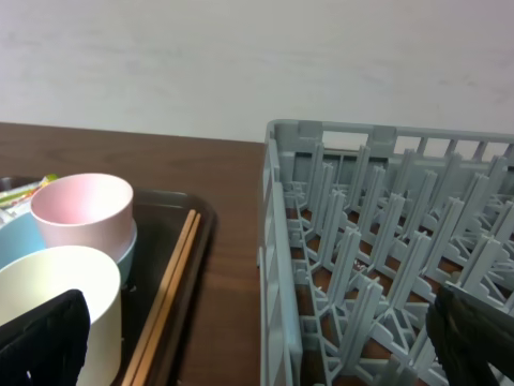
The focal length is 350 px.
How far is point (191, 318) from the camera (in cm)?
29.0
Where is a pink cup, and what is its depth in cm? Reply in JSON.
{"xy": [80, 208], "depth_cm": 30.1}
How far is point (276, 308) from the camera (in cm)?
19.3
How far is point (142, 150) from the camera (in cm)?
55.5
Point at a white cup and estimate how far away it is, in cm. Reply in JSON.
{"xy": [71, 267], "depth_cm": 23.0}
